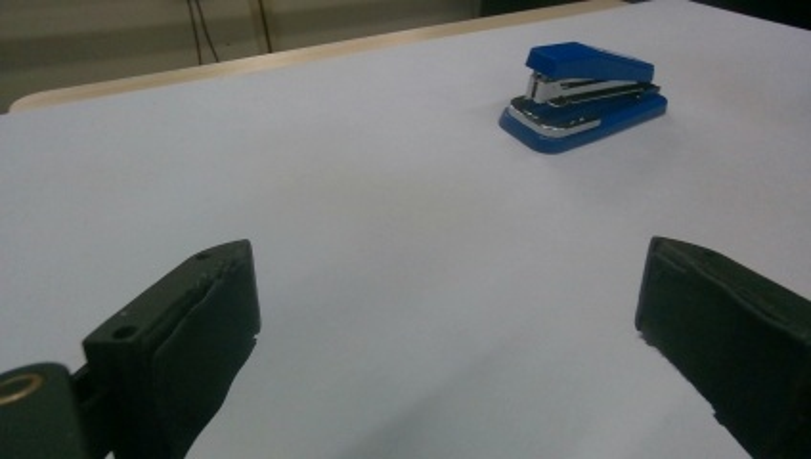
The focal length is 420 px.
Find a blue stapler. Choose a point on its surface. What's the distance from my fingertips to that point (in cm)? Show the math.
Where the fingertips would meet: pixel (441, 257), depth ≈ 11.4 cm
Blue stapler: pixel (591, 94), depth ≈ 29.0 cm
Forward = object depth - fingertip depth = 29.0 - 11.4 = 17.6 cm
Right of the fingertips ≈ 12.1 cm
Down from the fingertips ≈ -10.2 cm
Total distance = √(forward² + right² + down²) = √(17.6² + 12.1² + (-10.2)²) = 23.7 cm
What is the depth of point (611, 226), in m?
0.226
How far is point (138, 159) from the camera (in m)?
0.266
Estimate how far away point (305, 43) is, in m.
1.445
